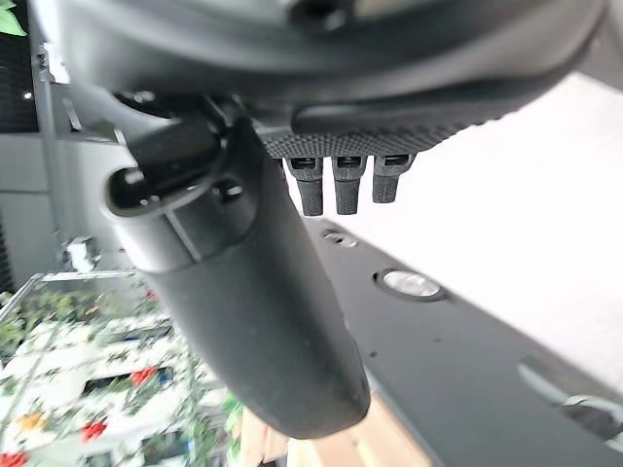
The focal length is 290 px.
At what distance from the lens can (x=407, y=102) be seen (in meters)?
0.053

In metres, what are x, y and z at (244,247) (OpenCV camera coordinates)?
(-0.012, 0.001, 0.054)

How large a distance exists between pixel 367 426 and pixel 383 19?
479mm

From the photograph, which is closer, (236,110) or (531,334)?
(236,110)

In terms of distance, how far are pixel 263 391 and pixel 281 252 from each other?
33mm

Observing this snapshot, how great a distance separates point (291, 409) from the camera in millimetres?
71

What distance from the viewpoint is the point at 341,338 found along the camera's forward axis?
7.6 cm

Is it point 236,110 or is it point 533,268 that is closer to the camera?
point 236,110

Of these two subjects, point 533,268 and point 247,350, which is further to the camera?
point 533,268

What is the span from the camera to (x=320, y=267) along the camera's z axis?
0.235ft

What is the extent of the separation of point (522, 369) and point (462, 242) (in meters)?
0.335

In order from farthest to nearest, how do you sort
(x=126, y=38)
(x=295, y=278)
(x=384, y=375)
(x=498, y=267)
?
(x=498, y=267)
(x=384, y=375)
(x=295, y=278)
(x=126, y=38)

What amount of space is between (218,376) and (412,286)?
0.796 metres

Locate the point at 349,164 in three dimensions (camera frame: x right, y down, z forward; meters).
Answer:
(0.018, -0.035, 0.132)

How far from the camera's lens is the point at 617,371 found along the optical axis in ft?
1.595

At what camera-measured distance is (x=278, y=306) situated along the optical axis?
0.195ft

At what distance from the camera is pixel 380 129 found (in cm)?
6.3

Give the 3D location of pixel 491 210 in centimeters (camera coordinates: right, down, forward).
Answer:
(42.4, -7.6, 69.1)

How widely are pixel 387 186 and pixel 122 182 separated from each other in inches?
4.78

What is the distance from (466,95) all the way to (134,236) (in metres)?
0.062

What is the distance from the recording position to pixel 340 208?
0.573 ft

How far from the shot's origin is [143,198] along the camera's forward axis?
50 millimetres

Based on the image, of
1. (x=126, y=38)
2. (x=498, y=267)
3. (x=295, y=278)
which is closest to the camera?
(x=126, y=38)
